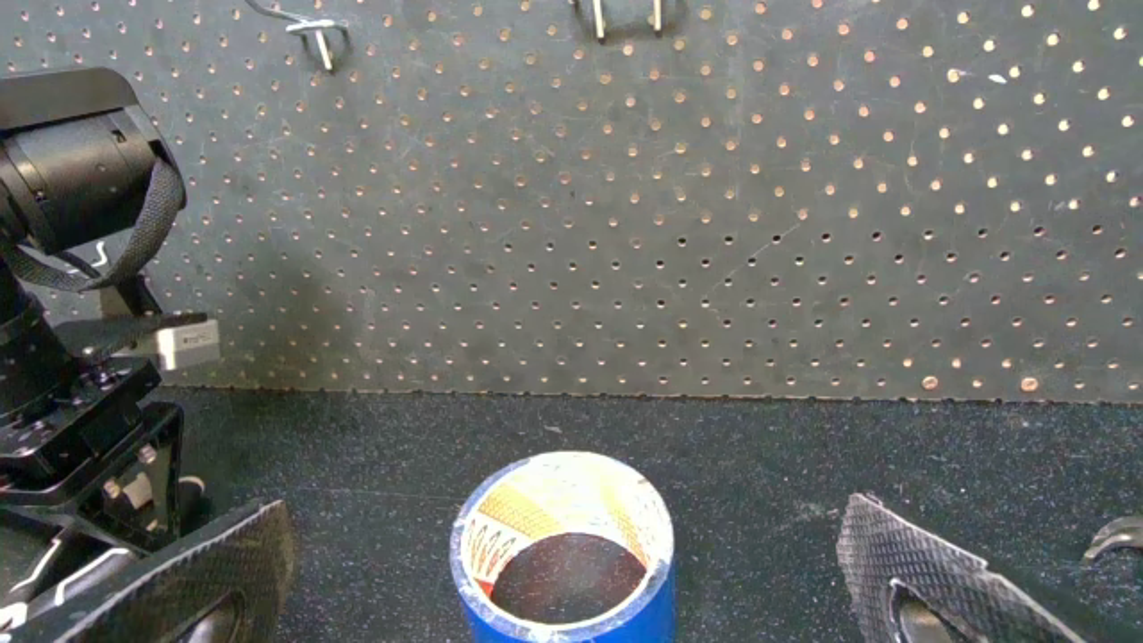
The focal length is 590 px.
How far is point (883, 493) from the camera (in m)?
0.29
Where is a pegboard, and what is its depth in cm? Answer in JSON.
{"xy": [792, 202], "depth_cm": 30.7}
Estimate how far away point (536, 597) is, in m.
0.26
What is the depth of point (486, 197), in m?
0.34
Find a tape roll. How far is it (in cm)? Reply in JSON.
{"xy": [565, 499], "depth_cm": 27.5}
